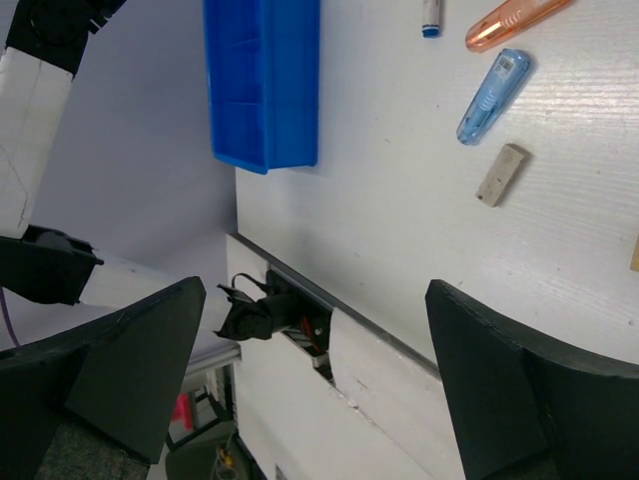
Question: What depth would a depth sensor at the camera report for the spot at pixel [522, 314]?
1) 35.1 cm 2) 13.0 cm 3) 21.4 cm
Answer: 1

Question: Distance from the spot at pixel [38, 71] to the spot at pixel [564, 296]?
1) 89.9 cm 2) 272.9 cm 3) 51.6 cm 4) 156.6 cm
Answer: 3

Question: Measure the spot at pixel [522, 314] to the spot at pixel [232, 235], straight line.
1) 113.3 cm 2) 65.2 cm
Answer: 2

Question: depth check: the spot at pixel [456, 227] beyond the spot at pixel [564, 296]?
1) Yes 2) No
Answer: 1

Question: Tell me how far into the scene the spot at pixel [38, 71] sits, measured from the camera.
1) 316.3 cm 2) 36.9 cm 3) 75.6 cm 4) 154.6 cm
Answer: 2

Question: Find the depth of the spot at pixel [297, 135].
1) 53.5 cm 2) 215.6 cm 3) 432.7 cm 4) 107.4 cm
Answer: 1

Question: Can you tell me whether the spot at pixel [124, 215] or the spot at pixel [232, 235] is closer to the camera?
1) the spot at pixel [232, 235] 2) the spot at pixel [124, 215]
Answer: 2

